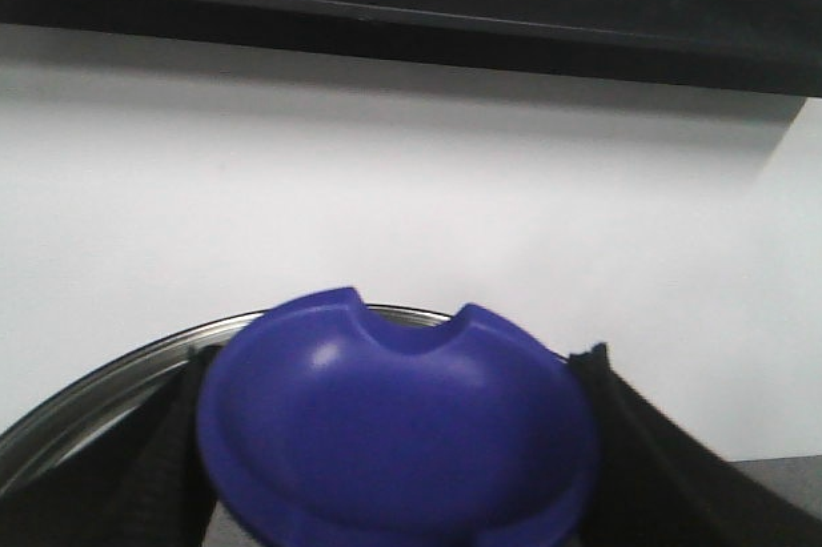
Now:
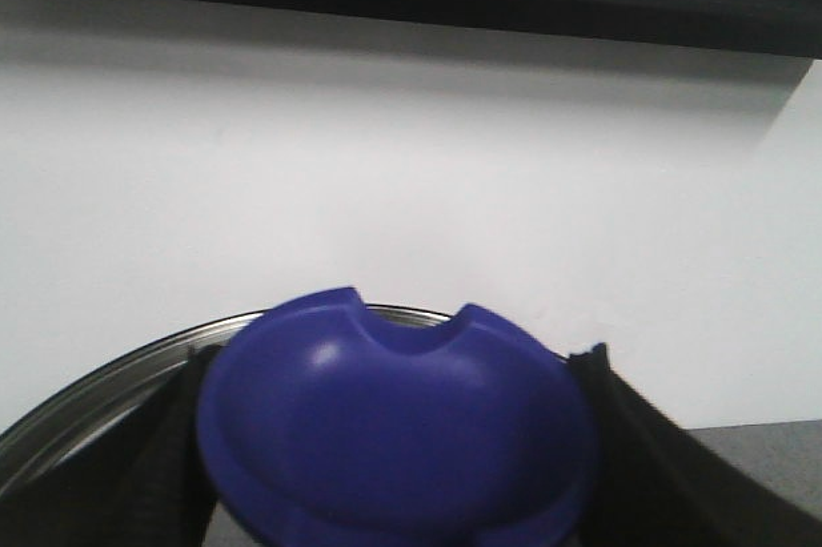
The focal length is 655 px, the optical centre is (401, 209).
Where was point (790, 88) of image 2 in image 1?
[786, 124]
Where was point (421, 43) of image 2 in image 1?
[422, 80]
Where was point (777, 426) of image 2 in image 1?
[779, 460]
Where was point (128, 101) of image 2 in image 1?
[133, 137]
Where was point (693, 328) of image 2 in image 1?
[694, 361]
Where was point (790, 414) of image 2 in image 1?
[793, 448]
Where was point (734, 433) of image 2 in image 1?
[737, 467]
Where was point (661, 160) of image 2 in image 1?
[660, 194]
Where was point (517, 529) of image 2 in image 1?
on the gripper
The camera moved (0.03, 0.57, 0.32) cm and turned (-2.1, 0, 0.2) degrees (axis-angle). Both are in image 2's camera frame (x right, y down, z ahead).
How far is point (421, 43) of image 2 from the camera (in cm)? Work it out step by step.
Match in image 1: (422, 80)
Lens distortion: small
Corrected for the turn = (422, 80) rotated by (2.1, 0, -0.2) degrees = (422, 55)
Disparity in y = 55 - 43 = 12 px
Pixels from centre = 55 - 209 = -154 px
Depth = (focal length * move down - pixels from centre * move ahead) / disparity = (655 * 0.57 - (-154) * 0.32) / 12 = (373.35 - (-49.28)) / 12 = 422.63 / 12 = 35.2 cm
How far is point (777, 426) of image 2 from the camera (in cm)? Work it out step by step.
Match in image 1: (779, 460)
Lens distortion: small
Corrected for the turn = (779, 460) rotated by (2.1, 0, -0.2) degrees = (775, 432)
Disparity in y = 432 - 426 = 6 px, too small to triangulate
Depth ~ 53.1 cm
